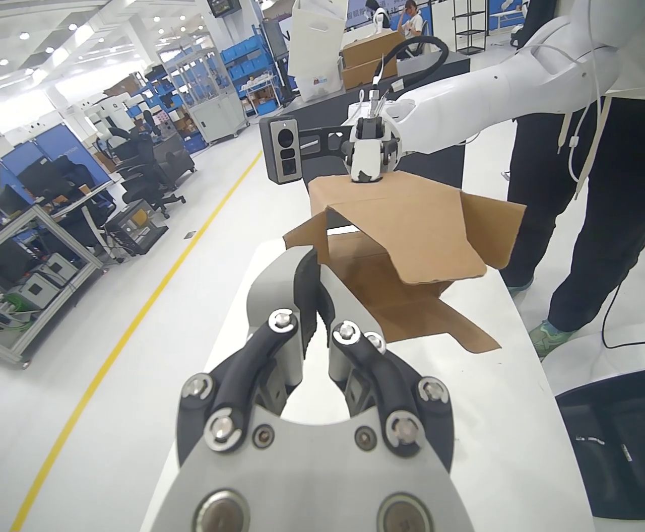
Input: quick q: the carton seen at 419,225 farther from cam than the spot at 194,305? Answer yes or no.
Output: No.
Input: closer to camera: the spot at 396,195 or the spot at 143,43?
Output: spot at 396,195
Input: Is it the case that the spot at 155,478 lies farther from the camera than the spot at 537,192? Answer yes or no.
Output: Yes.
Input: What's the depth of the spot at 108,318 in this frame? Measure in cm.
Output: 193.7
Input: How far apart are the spot at 321,94 and the carton seen at 419,225 in real space, point to point? Measure in cm.
Output: 115.8
